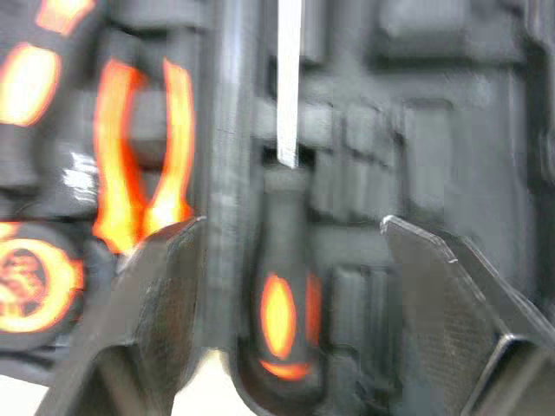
Tell me the distance between the camera and pixel (174, 263). Roughly is fine. Tell me briefly. -> It's roughly 7 cm from the lens.
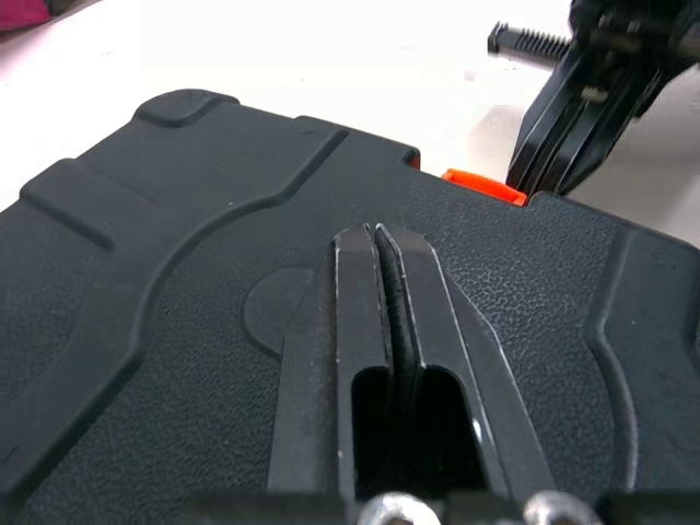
Tell me the distance between the camera and pixel (576, 133). Roughly is fine. Tell me briefly. -> It's roughly 18 cm from the lens.
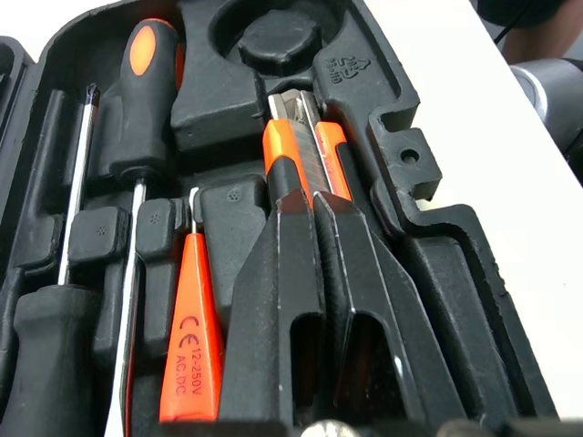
Tell me the distance between the camera and pixel (333, 75). Roughly is fine. Tell me briefly. -> It's roughly 13 cm from the lens.
